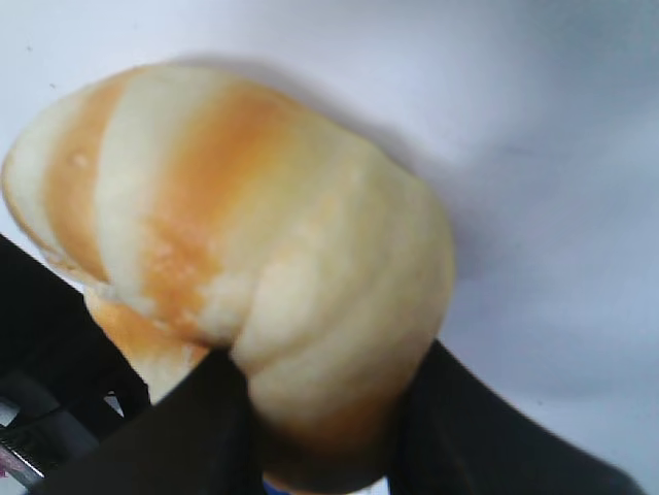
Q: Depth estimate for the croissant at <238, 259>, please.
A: About 7.3 cm.
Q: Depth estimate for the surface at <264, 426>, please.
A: About 8.2 cm.
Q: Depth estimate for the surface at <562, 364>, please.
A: About 12.8 cm.
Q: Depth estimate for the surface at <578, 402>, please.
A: About 13.6 cm.
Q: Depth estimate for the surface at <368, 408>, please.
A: About 8.0 cm.
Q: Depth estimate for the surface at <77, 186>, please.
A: About 8.0 cm.
